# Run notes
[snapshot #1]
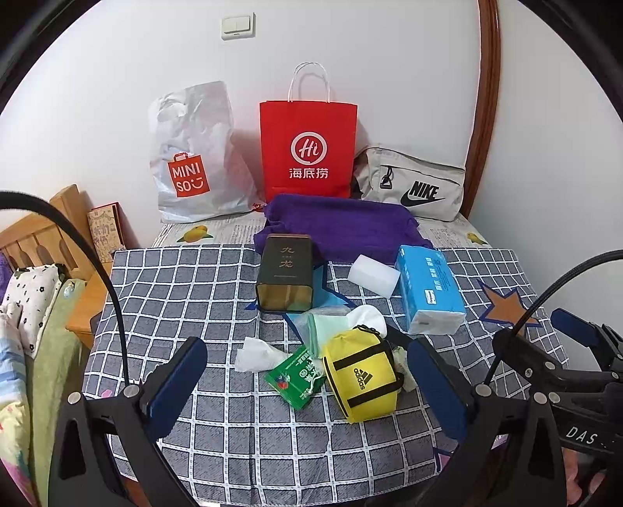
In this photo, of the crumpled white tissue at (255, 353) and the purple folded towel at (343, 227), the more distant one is the purple folded towel.
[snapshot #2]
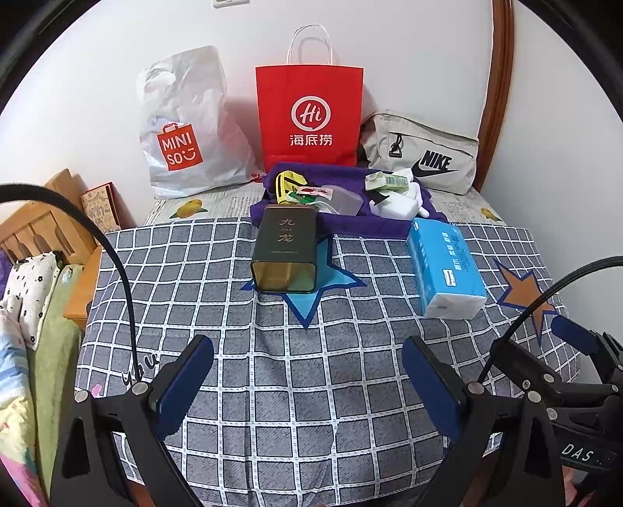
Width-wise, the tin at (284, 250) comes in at 8 cm.
